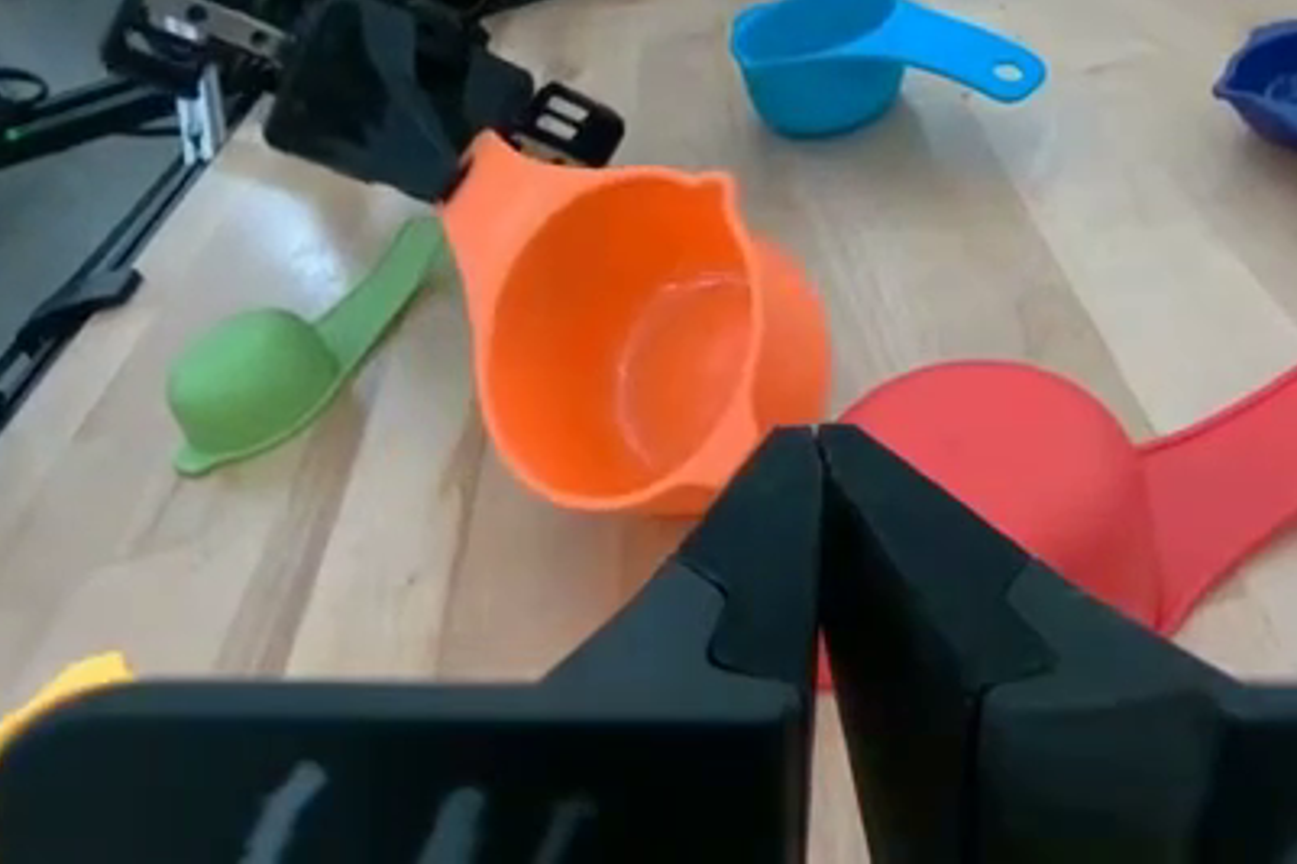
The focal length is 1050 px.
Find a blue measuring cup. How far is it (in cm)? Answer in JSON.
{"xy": [813, 88], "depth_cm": 40.5}
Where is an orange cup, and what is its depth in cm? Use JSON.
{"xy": [648, 315], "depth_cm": 28.5}
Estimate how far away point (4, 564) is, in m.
0.35
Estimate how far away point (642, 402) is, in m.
0.28
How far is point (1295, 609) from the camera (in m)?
0.21
